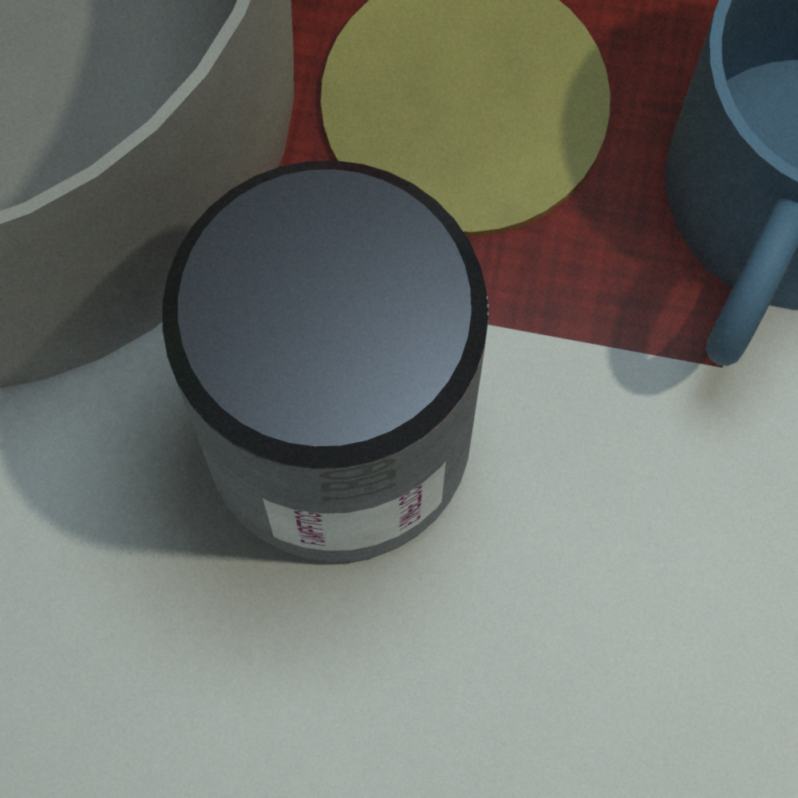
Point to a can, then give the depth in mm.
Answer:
[329, 355], 418 mm

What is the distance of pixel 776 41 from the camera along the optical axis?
0.543 m

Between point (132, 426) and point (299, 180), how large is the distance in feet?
0.409

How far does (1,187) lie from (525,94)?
0.155 m

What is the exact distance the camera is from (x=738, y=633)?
51.2 centimetres

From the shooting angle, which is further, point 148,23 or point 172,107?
point 148,23

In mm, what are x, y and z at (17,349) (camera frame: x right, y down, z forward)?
(-102, -13, 501)

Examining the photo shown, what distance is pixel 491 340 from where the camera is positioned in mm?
535

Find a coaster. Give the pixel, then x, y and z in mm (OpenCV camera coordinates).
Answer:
(470, 104), at (21, -87, 552)

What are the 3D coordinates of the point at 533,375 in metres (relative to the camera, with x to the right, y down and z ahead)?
(0.038, -0.007, 0.532)

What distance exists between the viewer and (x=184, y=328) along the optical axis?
1.378 feet

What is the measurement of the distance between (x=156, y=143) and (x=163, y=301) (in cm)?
3.8

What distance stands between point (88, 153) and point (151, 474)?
0.320 feet

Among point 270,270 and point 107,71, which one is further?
point 107,71

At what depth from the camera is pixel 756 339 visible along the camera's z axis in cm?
53.6

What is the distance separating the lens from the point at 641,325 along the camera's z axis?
0.536 metres

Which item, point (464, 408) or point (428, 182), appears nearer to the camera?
point (464, 408)

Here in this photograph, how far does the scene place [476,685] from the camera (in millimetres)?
507

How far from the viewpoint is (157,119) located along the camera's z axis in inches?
16.88
